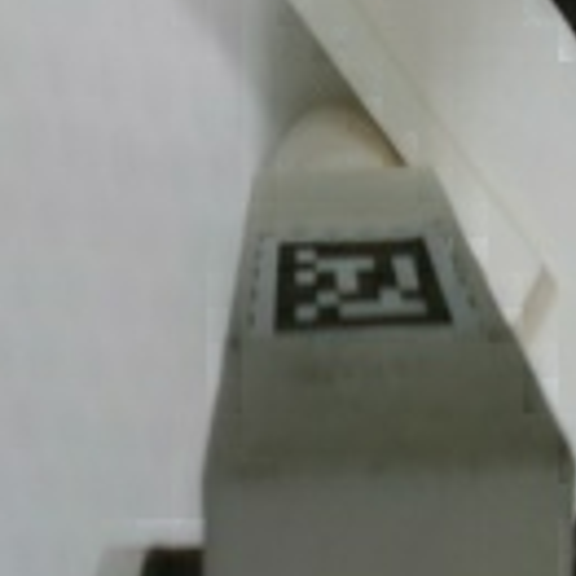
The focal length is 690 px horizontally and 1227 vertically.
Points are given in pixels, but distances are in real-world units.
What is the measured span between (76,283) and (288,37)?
0.054 meters

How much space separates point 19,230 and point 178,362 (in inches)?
1.42

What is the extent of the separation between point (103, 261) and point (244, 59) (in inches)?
1.52

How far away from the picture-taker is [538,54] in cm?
11.3

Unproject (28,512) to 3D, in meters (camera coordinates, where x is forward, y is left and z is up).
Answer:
(0.159, 0.057, -0.028)

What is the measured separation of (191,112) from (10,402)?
54 millimetres

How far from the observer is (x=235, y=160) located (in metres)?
0.144

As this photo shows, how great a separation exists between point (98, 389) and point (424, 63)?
8.2 centimetres

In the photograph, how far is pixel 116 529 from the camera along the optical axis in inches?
6.29

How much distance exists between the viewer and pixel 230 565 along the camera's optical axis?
0.193 feet

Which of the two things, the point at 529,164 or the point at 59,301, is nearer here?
the point at 529,164

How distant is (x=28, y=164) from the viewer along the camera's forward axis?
145 mm

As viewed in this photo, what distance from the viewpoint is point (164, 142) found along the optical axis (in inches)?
5.67

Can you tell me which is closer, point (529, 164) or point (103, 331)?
point (529, 164)

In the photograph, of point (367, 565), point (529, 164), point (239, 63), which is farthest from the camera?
point (239, 63)

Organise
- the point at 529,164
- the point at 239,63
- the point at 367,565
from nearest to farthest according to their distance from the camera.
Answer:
1. the point at 367,565
2. the point at 529,164
3. the point at 239,63

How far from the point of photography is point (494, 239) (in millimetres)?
119

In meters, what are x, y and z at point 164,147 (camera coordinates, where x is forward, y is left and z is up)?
(0.144, 0.025, 0.016)

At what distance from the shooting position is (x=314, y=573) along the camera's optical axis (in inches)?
2.32

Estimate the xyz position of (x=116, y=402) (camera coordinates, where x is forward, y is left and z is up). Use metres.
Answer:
(0.154, 0.037, -0.014)

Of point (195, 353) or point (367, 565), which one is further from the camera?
point (195, 353)

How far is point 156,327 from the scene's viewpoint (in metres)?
0.151
